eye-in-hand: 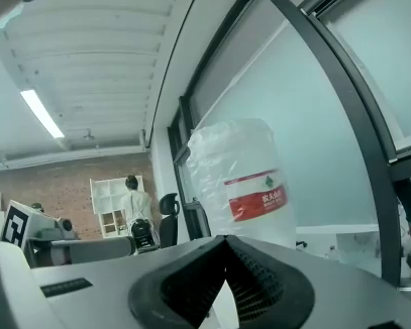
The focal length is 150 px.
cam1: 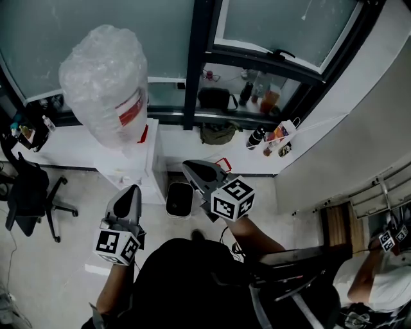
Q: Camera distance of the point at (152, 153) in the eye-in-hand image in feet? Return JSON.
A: {"result_ft": 11.6}
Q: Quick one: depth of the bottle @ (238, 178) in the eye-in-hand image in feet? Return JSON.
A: {"result_ft": 1.2}
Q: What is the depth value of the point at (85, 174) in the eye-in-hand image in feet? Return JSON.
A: {"result_ft": 10.2}
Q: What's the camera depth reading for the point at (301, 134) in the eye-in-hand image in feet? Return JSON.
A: {"result_ft": 2.4}
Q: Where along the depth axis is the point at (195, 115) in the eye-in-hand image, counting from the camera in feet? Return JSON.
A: {"result_ft": 6.8}
